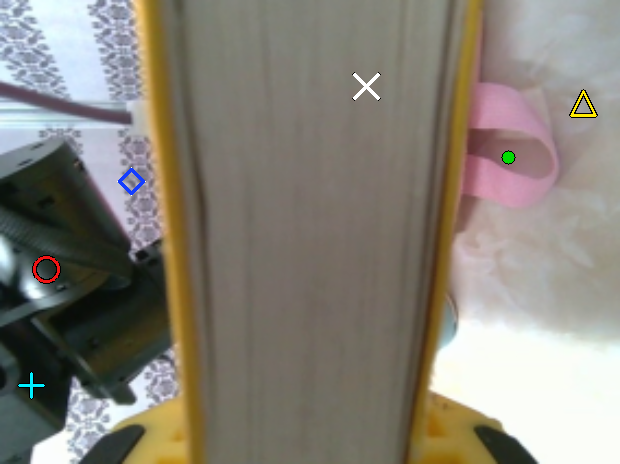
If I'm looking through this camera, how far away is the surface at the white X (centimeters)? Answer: 4.6 centimeters
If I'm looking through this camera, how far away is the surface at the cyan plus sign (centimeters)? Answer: 17.3 centimeters
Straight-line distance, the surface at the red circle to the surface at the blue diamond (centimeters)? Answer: 66.8 centimeters
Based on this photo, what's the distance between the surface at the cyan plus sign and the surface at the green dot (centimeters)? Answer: 26.7 centimeters
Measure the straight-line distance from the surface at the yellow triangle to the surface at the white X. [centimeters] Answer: 18.5 centimeters
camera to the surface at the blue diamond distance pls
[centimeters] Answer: 77.5 centimeters
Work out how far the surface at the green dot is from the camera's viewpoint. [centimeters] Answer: 22.1 centimeters
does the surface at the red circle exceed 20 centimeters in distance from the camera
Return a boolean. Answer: false
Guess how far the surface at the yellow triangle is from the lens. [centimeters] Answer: 18.0 centimeters
